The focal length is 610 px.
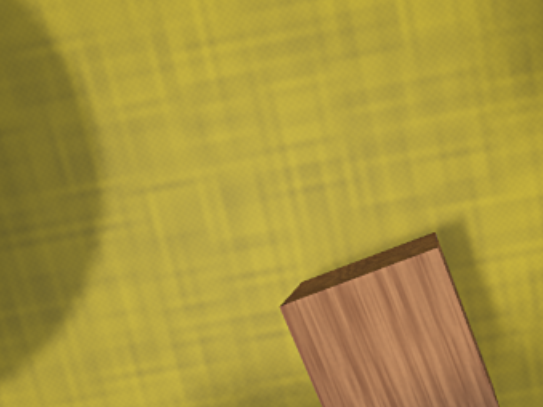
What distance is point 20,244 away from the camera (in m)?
0.161

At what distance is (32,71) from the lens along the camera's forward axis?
0.512 feet

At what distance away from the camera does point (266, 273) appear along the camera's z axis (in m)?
0.147

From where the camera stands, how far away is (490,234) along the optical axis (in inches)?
5.27

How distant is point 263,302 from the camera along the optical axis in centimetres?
14.8

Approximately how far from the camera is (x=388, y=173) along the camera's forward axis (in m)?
0.139

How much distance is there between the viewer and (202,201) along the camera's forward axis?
0.150m

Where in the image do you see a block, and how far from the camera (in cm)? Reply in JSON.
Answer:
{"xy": [393, 356], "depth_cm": 11.8}
